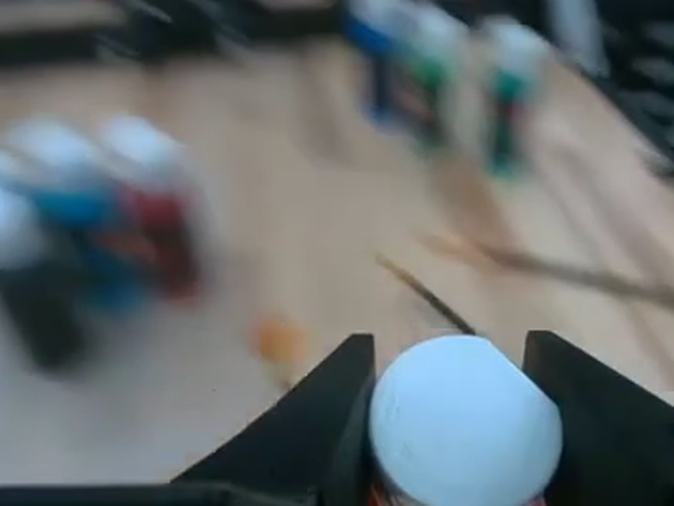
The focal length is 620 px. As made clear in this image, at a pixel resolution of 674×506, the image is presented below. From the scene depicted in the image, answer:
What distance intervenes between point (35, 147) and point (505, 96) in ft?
0.915

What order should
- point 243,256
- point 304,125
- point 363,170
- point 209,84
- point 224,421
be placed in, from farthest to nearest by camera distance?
1. point 209,84
2. point 304,125
3. point 363,170
4. point 243,256
5. point 224,421

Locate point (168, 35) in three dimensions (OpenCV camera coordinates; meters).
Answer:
(-0.158, -0.207, 0.606)

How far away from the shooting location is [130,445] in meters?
0.298

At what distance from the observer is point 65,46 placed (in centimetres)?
61.0

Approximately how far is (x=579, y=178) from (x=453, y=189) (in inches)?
3.72

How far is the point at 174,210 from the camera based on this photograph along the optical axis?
1.070 ft

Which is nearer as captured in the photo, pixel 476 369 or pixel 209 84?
pixel 476 369

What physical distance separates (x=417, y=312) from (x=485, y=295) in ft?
0.140

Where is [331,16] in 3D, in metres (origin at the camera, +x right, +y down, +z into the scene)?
(-0.004, -0.235, 0.616)

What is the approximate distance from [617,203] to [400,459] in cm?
38.0

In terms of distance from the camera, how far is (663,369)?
0.304 metres

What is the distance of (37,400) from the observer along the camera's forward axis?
1.056ft

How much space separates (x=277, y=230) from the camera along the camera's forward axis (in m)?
0.410

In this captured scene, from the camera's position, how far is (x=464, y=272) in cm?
36.8

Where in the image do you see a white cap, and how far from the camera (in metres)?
(464, 426), 0.084 metres

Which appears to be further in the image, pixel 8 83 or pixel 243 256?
pixel 8 83

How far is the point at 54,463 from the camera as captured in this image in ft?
0.965
